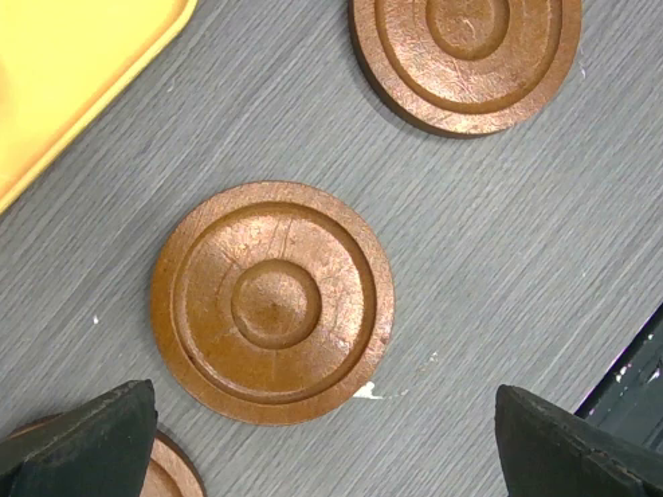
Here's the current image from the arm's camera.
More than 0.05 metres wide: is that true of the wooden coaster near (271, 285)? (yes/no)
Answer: yes
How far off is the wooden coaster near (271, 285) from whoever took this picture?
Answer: I'd say 264 millimetres.
